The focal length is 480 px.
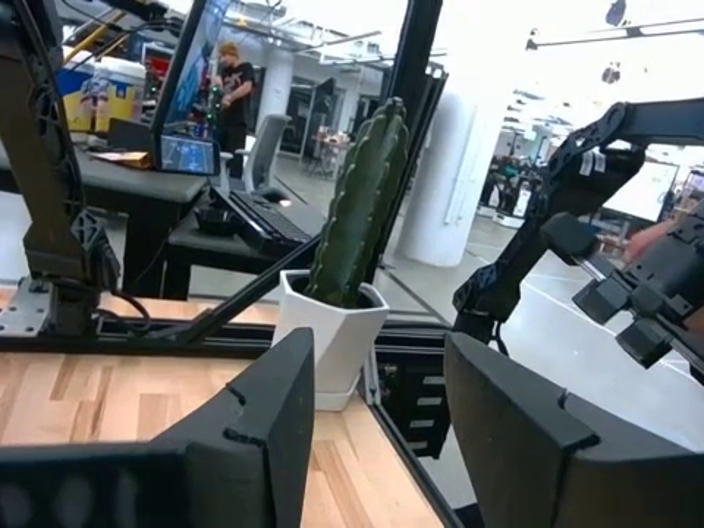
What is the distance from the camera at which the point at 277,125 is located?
2.60 meters

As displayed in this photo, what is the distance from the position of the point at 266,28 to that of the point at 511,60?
2.35 metres

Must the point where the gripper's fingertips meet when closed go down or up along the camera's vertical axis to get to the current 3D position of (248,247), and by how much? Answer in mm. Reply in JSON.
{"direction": "up", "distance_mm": 53}

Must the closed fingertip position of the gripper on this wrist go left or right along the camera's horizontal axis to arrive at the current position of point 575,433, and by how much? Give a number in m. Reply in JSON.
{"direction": "right", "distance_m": 0.022}

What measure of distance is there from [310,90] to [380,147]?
4626 mm

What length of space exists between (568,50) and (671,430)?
3734mm

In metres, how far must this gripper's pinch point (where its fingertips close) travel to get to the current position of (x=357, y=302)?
0.49

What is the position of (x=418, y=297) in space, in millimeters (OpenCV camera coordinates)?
(487, 243, 3500)

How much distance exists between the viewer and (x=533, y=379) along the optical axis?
0.08m

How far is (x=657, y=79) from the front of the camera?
4.58 m

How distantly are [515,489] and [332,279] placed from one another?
0.49 meters

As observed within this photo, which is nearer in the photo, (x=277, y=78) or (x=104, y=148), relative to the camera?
(x=104, y=148)

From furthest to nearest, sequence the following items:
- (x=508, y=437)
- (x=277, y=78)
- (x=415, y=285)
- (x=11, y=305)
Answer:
(x=277, y=78)
(x=415, y=285)
(x=11, y=305)
(x=508, y=437)

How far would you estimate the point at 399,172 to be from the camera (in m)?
0.53

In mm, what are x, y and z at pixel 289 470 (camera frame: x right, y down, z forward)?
(-10, 33, 75)

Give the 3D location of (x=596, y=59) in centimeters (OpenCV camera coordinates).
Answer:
(239.9, -201.1, 469.5)

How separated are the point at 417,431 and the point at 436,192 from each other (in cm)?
353.8

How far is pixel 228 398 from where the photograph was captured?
7.1 cm

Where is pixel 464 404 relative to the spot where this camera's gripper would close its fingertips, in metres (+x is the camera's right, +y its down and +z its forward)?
(0.014, 0.007, -0.017)

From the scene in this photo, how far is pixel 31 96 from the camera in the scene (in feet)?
1.27

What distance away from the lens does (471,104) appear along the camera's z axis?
3947mm

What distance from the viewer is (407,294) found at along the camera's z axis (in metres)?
3.52

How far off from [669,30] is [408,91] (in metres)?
5.08

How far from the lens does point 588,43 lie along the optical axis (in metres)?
4.65

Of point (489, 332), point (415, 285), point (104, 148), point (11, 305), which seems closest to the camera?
point (11, 305)

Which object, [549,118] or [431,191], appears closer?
[431,191]
